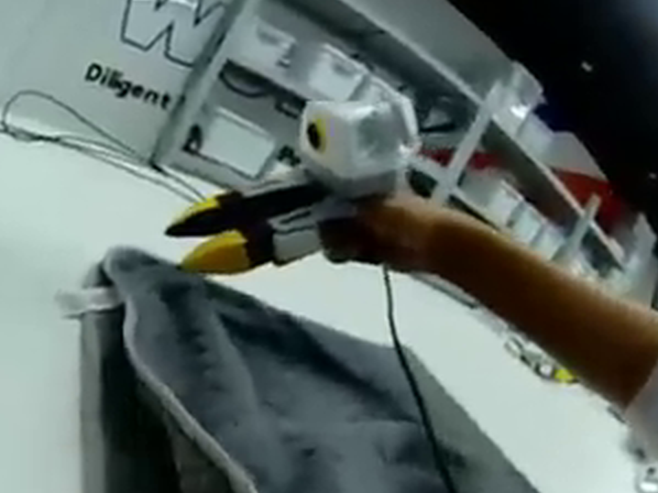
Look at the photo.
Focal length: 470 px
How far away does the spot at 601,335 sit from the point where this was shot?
I'd say 32.1 centimeters.

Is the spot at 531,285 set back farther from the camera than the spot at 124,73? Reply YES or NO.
NO

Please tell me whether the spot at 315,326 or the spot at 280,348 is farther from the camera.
The spot at 315,326 lies farther out.

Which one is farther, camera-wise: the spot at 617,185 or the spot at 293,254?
The farther one is the spot at 617,185.

